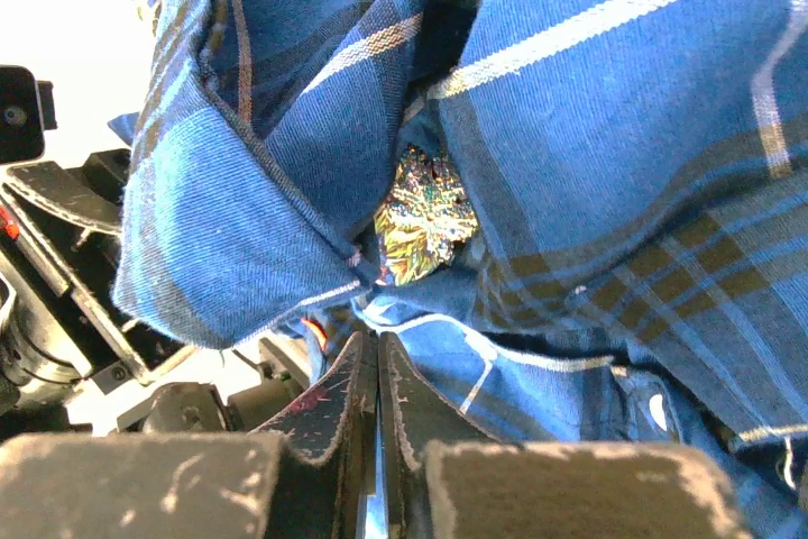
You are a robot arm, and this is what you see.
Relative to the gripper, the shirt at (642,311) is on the right.
